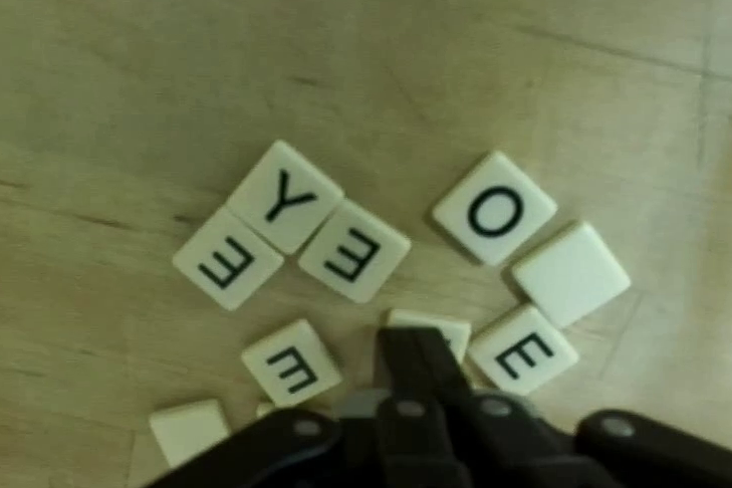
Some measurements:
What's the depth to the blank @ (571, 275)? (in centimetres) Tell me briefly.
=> Relative to the camera, the blank @ (571, 275) sits at a depth of 16.2 centimetres.
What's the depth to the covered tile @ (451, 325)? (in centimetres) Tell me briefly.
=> Relative to the camera, the covered tile @ (451, 325) sits at a depth of 17.1 centimetres.
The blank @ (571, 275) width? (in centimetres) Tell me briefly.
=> The physical width of the blank @ (571, 275) comes out to 1.9 centimetres.
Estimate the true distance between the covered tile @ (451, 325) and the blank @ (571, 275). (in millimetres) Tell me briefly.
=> The segment joining the covered tile @ (451, 325) and the blank @ (571, 275) has a length of 28 millimetres.
